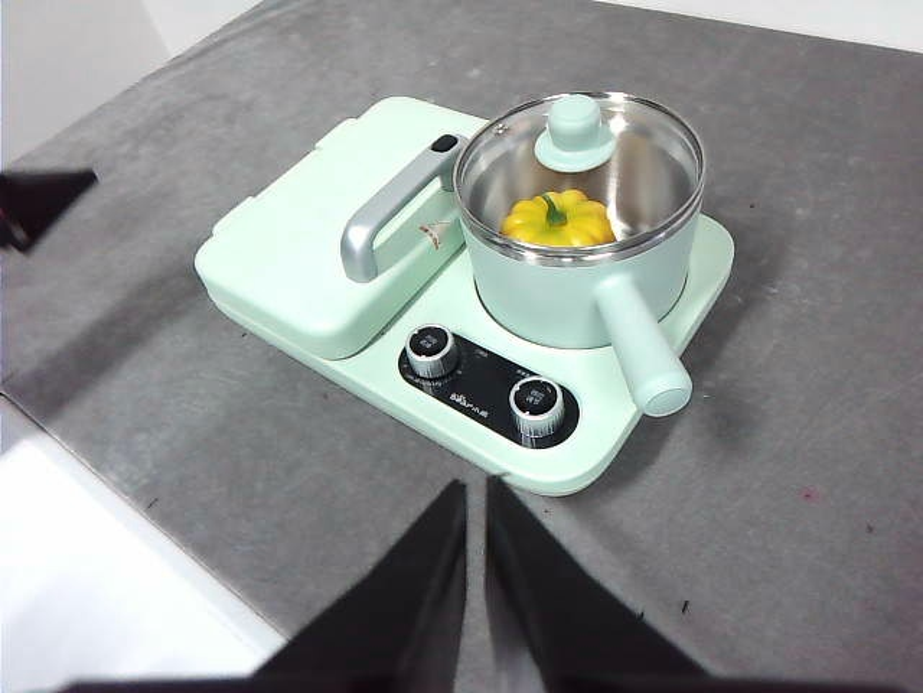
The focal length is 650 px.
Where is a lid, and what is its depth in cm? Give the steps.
Location: (620, 147)
Opposite edges: (457, 191), (704, 164)
Apparent size = √((704 - 457)² + (191 - 164)²) = 248 px
Actual size ≈ 15.3 cm
Depth = focal length × actual size / apparent size = 650 × 15.3 / 248 = 40.1 cm
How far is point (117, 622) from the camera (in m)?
0.423
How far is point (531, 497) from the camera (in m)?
0.433
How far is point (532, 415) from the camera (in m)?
0.390
